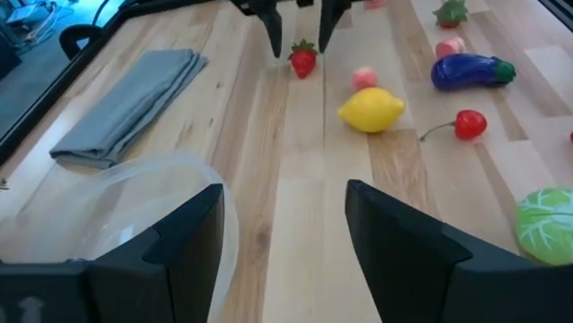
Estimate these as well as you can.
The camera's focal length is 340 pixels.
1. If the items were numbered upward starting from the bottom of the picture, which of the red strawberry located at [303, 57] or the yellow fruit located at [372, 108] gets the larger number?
the red strawberry
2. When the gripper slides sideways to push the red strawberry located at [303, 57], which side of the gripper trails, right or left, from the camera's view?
left
